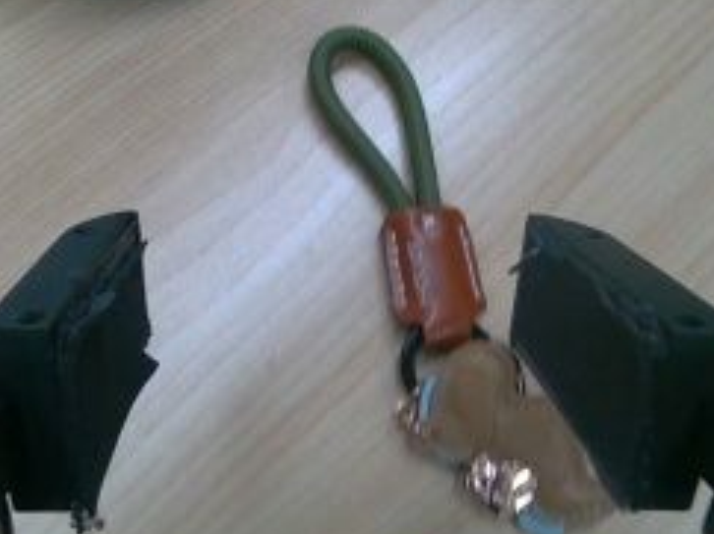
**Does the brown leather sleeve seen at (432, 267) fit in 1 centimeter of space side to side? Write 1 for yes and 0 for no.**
0

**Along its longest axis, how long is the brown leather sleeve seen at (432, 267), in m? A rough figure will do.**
That's around 0.04 meters.

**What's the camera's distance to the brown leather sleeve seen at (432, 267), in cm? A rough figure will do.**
Looks like 18 centimeters.

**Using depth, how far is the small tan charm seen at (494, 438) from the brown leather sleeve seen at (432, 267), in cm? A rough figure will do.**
It comes to 5 centimeters.

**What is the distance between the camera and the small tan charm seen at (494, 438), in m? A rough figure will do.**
That's 0.17 meters.

